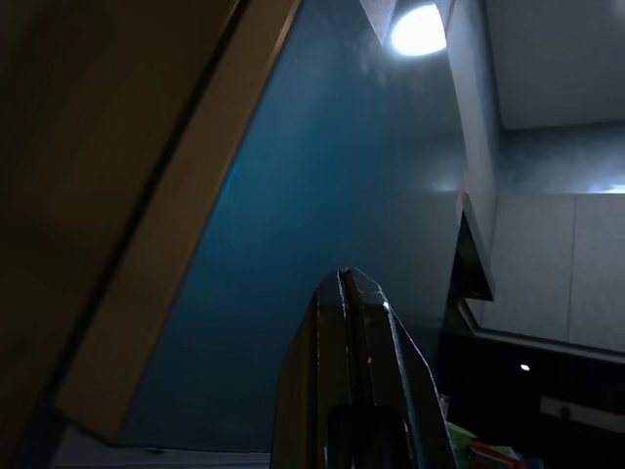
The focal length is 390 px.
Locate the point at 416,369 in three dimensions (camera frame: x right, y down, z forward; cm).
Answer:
(2.0, 2.6, 7.5)

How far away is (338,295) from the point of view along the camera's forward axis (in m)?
0.09

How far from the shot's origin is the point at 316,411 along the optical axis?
65 mm

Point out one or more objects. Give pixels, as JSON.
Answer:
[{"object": "bright lamp", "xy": [417, 29]}]

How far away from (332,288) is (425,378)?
2.9cm

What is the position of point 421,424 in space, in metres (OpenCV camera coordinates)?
(0.018, 0.032, 0.065)

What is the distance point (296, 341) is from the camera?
0.08 meters

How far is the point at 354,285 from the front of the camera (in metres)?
0.09

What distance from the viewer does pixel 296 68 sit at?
217 millimetres

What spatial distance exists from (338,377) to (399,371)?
0.037 feet

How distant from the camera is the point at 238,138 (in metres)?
0.18

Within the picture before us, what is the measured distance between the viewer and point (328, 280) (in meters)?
0.10

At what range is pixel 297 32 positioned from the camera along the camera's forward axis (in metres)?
0.21
